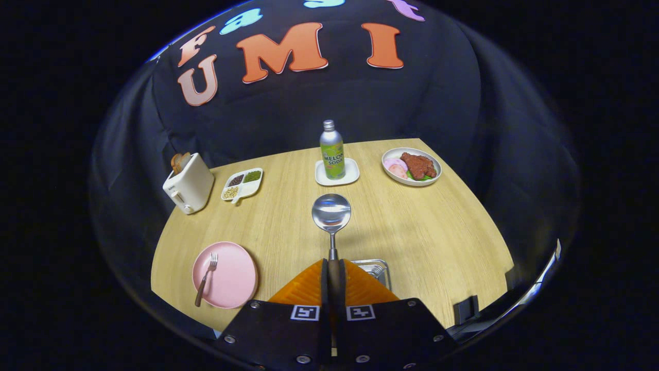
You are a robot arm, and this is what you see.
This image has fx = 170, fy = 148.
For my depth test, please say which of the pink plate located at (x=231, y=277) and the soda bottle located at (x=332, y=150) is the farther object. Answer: The soda bottle
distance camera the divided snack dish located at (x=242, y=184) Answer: Approx. 54.1 centimeters
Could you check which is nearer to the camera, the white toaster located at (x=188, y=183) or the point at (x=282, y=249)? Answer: The point at (x=282, y=249)
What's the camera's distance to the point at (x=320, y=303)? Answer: Approx. 7.7 centimeters
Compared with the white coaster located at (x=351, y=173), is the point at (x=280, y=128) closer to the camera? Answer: No
